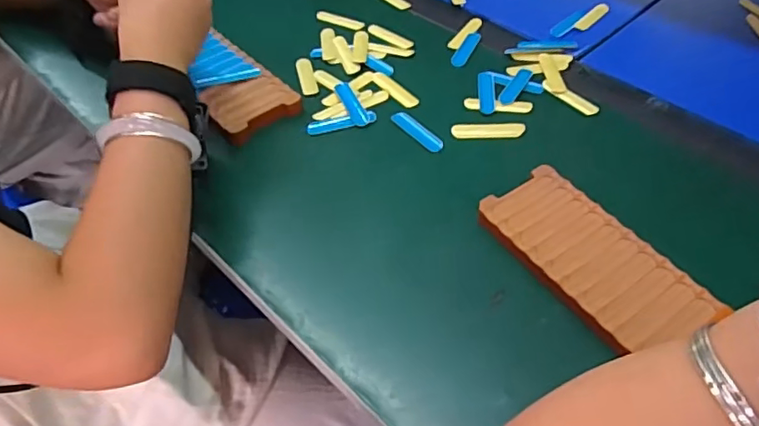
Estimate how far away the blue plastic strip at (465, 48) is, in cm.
58.6
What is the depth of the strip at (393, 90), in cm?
54.2
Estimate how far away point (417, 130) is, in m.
0.497
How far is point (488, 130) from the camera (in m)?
0.499
